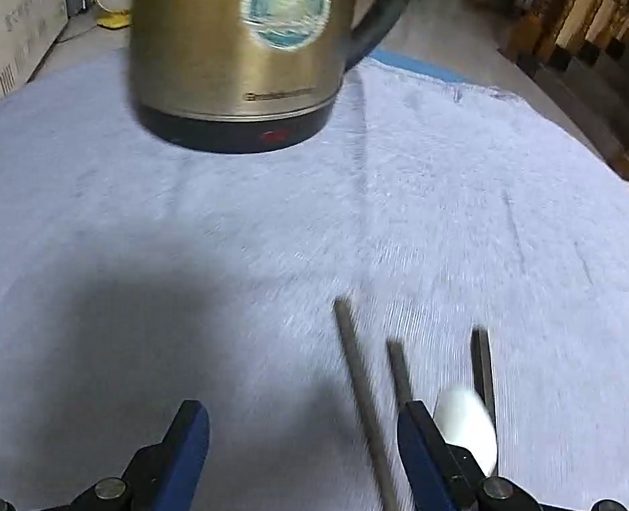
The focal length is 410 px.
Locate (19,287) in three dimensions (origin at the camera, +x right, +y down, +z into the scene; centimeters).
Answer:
(-14.8, 1.2, 16.7)

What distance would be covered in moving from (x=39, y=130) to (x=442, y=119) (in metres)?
0.326

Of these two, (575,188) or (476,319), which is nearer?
(476,319)

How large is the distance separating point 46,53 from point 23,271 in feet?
6.445

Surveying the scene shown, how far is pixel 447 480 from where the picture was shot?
0.073m

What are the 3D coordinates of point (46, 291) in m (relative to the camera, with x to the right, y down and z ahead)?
(-0.131, 0.014, 0.170)

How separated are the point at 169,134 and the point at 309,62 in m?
0.098

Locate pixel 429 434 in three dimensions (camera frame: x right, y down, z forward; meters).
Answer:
(0.028, 0.043, 0.091)

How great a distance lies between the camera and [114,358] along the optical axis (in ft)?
0.518

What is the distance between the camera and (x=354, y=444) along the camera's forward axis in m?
0.155

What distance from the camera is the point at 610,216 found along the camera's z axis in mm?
319

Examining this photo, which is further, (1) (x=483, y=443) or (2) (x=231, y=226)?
(2) (x=231, y=226)

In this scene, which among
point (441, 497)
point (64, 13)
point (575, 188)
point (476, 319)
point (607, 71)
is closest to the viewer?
point (441, 497)

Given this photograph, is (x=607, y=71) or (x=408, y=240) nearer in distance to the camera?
(x=408, y=240)

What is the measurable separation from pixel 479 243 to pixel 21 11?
69.33 inches

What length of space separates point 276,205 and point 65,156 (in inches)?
5.77

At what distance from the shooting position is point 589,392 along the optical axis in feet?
0.632

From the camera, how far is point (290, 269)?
0.205 metres

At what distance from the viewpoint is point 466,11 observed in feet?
10.488

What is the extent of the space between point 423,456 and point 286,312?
113 mm

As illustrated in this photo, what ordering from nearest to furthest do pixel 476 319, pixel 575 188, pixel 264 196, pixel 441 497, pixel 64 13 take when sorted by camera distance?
pixel 441 497 → pixel 476 319 → pixel 264 196 → pixel 575 188 → pixel 64 13

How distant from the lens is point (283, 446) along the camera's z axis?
0.150 meters

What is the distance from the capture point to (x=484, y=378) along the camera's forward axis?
0.186m
